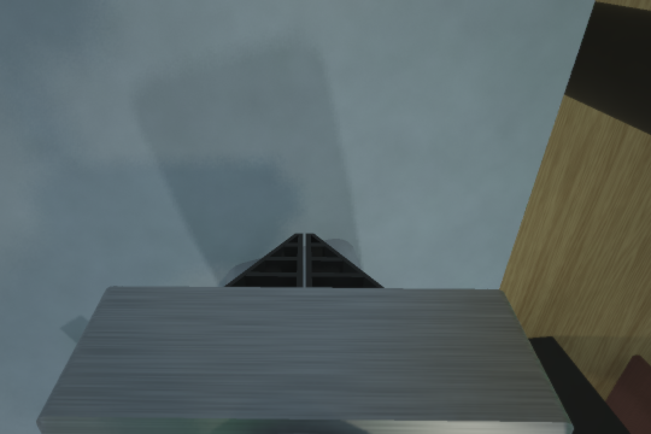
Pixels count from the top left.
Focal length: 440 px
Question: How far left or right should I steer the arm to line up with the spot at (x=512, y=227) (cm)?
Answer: Right by 17.7cm

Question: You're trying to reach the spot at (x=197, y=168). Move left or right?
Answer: Left

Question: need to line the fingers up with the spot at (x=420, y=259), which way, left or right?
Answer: Right

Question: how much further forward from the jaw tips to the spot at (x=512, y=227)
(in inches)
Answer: 6.5in

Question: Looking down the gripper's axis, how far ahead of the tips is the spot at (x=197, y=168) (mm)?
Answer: 133mm

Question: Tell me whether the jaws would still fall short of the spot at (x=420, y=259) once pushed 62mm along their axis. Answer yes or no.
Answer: Yes

